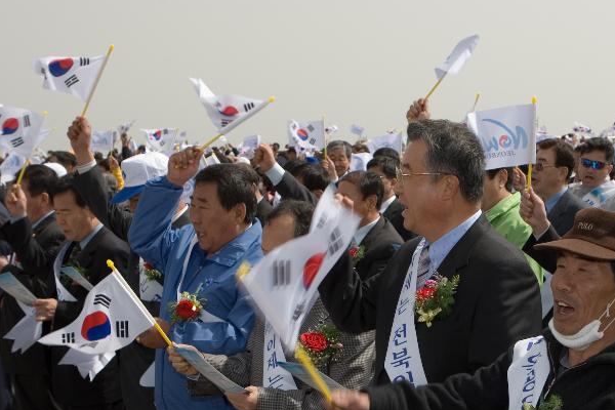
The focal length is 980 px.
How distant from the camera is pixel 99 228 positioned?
648cm

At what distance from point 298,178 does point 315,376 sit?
757 cm

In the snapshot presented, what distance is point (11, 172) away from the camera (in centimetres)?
1235

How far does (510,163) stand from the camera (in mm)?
5476

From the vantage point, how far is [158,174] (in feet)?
24.0

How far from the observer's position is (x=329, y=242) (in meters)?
3.02

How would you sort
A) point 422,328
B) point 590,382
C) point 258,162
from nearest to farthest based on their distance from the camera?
1. point 590,382
2. point 422,328
3. point 258,162

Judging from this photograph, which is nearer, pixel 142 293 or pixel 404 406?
pixel 404 406

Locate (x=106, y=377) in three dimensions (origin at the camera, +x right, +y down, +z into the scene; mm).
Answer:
(-1296, 1121, 6426)

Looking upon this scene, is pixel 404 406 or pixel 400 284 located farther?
pixel 400 284

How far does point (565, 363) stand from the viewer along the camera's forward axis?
3088 millimetres

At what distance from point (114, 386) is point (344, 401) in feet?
12.4

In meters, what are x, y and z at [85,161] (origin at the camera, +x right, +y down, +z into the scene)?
(-1.45, -0.28, 6.66)

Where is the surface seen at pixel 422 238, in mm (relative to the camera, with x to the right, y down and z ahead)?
(482, 139, 4054)

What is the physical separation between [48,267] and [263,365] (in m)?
3.07

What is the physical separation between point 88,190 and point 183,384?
6.46 feet

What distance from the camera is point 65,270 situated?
579cm

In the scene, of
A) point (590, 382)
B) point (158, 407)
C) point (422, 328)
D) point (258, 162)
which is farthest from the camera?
point (258, 162)

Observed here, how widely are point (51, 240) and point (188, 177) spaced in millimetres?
1740

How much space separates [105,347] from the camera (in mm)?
4560

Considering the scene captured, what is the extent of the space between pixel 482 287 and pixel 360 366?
93cm

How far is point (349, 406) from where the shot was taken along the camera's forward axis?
2.94 m

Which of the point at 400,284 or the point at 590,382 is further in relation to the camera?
the point at 400,284
